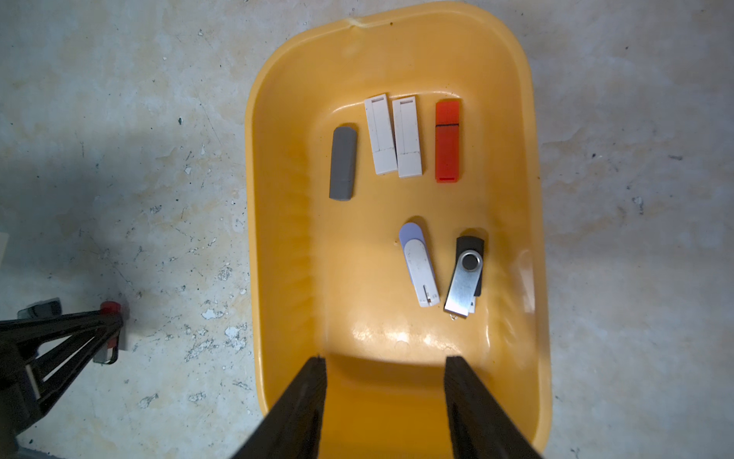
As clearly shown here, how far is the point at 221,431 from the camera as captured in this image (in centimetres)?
25.3

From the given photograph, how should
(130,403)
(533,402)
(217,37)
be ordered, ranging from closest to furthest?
(533,402) → (217,37) → (130,403)

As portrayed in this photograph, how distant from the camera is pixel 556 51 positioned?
0.177m

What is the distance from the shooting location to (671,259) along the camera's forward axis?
0.162 meters

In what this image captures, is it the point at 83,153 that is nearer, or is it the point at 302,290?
the point at 302,290

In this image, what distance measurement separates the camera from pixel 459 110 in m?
0.190

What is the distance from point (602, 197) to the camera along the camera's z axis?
0.561 ft

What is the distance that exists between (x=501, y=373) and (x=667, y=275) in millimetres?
123

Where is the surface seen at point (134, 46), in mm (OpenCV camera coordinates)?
(-240, -176, 272)

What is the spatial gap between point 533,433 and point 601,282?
0.106m

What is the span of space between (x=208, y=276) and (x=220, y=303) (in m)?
0.027

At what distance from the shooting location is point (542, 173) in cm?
18.2

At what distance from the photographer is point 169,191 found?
263 mm

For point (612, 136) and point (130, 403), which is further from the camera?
point (130, 403)

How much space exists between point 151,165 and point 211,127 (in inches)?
3.07

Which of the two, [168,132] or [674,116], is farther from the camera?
[168,132]

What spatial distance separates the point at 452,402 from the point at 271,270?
133 millimetres

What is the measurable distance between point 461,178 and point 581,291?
4.29 inches

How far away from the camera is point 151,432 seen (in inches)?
10.80

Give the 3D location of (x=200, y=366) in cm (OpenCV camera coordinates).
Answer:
(-16.0, 12.3, 25.8)

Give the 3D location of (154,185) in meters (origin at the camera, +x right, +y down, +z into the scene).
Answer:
(-0.214, -0.041, 0.268)

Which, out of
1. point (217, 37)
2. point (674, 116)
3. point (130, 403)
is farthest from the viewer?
point (130, 403)

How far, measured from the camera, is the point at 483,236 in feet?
0.618
